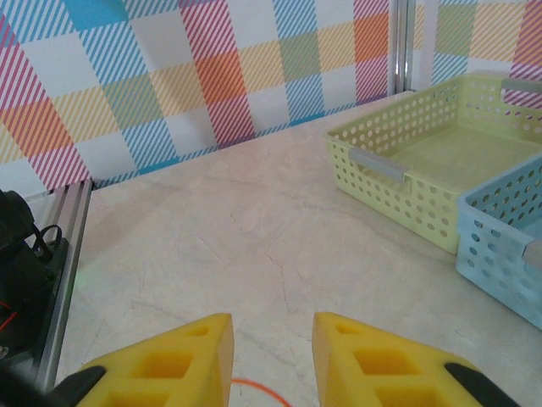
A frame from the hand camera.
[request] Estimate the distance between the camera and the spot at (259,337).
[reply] The spot at (259,337) sits about 29.7 centimeters away.
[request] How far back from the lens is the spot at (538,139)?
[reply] Somewhere near 46.1 centimeters.
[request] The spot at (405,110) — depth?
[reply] It's 49.1 centimeters away.
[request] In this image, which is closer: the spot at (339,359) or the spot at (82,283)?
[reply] The spot at (339,359), by the look of it.
